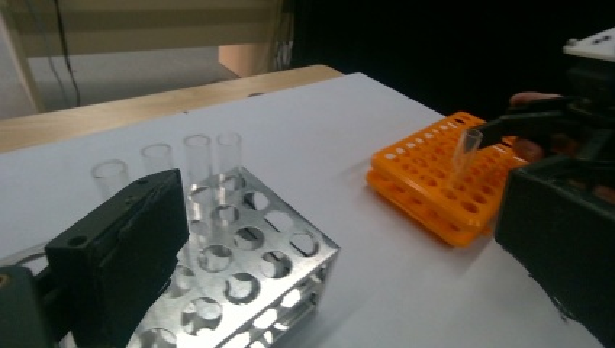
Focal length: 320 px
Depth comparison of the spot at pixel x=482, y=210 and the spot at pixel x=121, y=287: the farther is the spot at pixel x=482, y=210.
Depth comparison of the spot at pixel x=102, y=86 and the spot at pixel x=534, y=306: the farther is the spot at pixel x=102, y=86.
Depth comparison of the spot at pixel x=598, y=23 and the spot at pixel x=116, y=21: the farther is the spot at pixel x=116, y=21.
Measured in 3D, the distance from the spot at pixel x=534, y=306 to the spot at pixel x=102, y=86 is 2.101 m.
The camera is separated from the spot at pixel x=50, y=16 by 1.176 m.
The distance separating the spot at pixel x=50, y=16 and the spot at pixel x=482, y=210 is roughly 1.566 m.
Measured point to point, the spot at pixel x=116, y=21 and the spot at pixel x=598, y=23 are 1.662 m apart.
